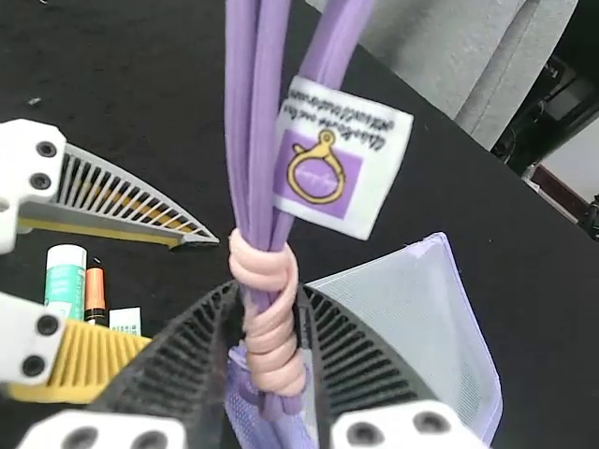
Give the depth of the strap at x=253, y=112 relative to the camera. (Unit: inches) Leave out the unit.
3.4

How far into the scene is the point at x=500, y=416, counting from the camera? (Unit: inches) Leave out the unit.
11.2

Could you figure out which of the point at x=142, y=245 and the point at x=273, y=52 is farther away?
point at x=142, y=245

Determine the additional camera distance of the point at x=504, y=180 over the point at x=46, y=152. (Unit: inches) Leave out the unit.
11.0

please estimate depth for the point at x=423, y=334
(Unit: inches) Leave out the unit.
11.7

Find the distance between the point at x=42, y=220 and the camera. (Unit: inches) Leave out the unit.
5.5

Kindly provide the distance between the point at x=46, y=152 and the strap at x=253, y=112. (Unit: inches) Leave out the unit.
3.2

